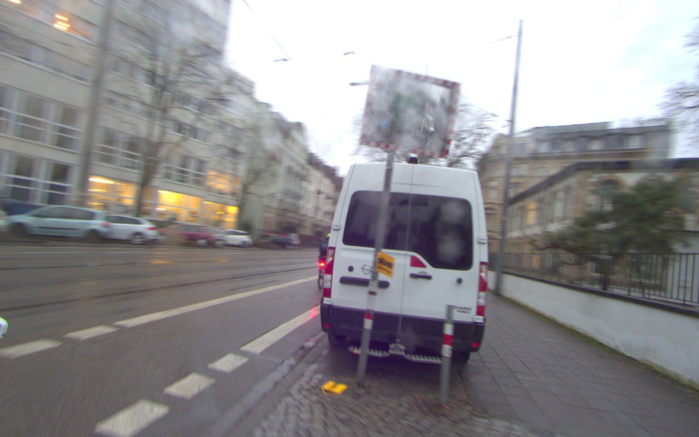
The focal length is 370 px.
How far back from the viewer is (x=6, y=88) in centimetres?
2224

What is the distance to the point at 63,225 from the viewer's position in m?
16.4

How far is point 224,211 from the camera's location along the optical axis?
4519cm

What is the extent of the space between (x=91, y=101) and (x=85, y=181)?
697 cm

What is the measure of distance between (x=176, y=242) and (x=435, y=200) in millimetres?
23098

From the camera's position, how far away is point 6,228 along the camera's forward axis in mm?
14258

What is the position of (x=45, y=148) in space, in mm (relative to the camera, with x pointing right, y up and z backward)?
(-19462, 4313, -23707)

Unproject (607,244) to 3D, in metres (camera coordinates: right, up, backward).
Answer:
(11.56, -1.12, -16.35)

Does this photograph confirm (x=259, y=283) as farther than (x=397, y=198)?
Yes

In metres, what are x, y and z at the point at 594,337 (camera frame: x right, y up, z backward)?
(4.93, -2.32, -7.28)

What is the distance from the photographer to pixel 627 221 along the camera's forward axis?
1567 cm

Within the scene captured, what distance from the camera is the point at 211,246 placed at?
86.1ft

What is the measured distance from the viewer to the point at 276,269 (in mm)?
15225

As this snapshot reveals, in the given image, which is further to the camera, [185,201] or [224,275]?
[185,201]

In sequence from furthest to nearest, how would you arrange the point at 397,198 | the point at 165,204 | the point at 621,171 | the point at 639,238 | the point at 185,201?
the point at 165,204 > the point at 185,201 > the point at 621,171 > the point at 639,238 > the point at 397,198

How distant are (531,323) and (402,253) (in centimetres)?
611

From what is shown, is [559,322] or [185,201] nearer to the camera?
[559,322]

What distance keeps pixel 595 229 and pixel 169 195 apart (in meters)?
34.7

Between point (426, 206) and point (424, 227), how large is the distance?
453 mm

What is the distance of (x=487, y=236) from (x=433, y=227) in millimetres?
729

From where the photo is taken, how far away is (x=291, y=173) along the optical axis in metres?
60.8

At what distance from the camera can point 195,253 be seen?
18688mm

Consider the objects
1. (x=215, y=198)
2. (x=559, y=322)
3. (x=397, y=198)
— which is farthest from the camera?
(x=215, y=198)
